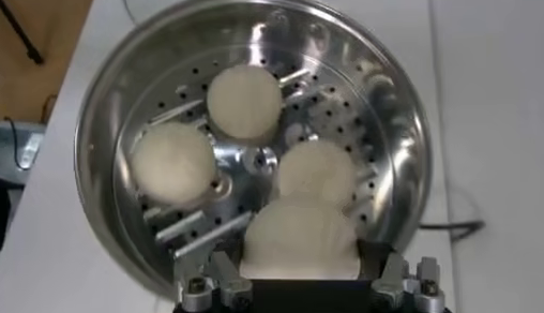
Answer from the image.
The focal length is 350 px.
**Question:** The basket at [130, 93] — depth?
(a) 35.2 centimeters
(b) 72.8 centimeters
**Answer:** a

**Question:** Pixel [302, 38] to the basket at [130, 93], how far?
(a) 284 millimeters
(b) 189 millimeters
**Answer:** b

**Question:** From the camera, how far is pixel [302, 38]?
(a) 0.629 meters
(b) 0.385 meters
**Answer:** b

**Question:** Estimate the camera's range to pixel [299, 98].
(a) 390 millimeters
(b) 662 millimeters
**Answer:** a

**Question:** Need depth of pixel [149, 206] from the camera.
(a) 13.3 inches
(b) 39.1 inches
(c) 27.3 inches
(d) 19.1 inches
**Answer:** a

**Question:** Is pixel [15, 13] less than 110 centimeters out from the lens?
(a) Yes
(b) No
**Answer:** b

